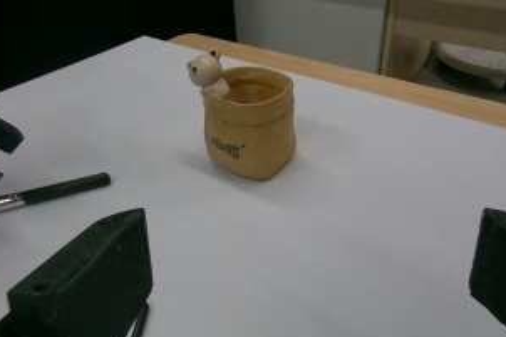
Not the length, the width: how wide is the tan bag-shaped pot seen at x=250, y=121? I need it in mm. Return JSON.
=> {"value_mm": 75}
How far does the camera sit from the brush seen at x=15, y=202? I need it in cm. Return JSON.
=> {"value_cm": 31.7}
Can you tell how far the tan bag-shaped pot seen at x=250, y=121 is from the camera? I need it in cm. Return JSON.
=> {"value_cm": 28.7}
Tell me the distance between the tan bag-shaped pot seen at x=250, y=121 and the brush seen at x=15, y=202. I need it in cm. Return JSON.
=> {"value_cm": 22.0}
